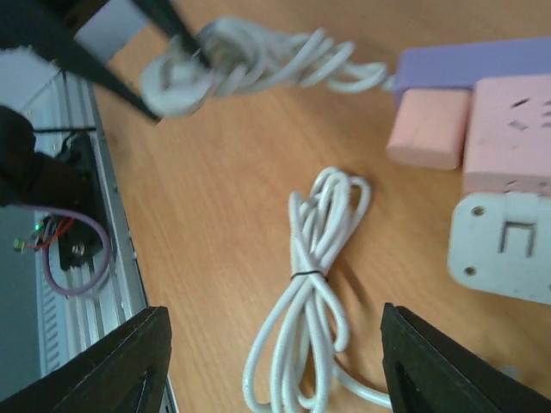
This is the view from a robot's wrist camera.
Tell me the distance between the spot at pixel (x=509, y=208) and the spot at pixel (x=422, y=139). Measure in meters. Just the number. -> 0.061
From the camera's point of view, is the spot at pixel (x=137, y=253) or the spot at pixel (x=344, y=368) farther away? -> spot at pixel (x=137, y=253)
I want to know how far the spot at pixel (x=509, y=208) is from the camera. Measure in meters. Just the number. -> 0.183
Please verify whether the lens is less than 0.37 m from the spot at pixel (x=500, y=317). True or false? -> true
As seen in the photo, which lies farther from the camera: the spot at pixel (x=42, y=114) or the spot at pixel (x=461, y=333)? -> spot at pixel (x=42, y=114)
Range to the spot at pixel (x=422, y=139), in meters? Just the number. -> 0.207
